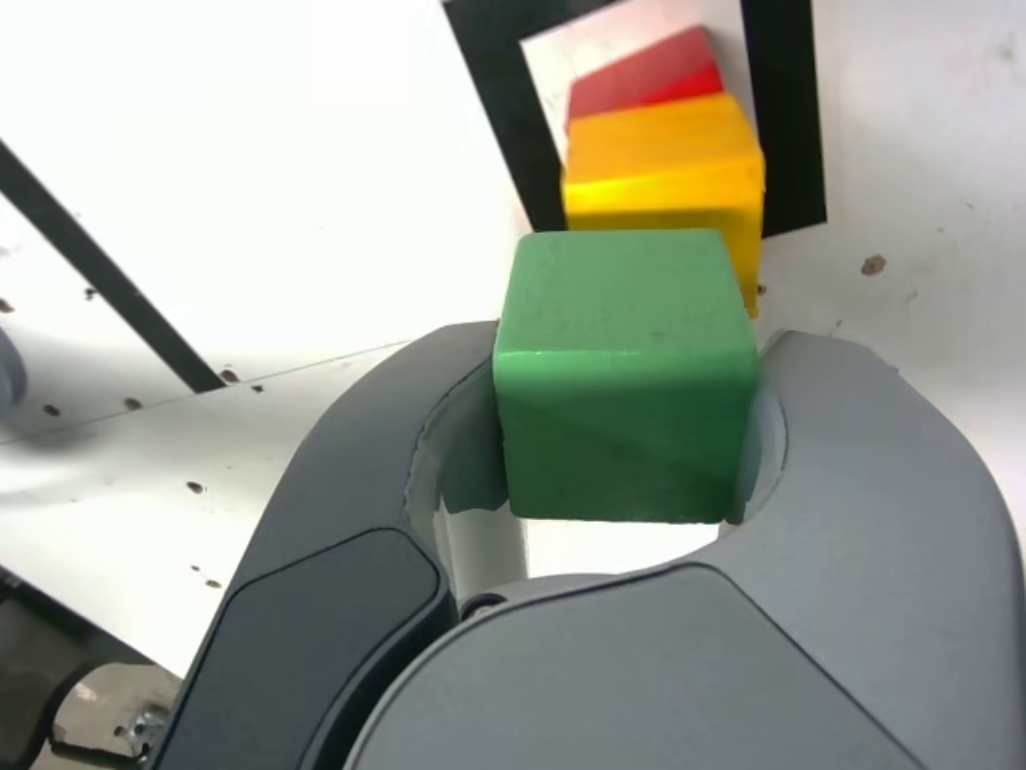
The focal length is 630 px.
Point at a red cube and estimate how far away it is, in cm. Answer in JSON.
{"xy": [645, 72], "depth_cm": 16.9}
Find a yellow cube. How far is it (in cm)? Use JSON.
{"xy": [664, 170], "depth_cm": 12.7}
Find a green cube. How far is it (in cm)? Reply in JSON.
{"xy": [626, 371], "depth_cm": 9.2}
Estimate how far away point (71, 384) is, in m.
0.313
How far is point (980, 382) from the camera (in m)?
0.250
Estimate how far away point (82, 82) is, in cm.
20.8
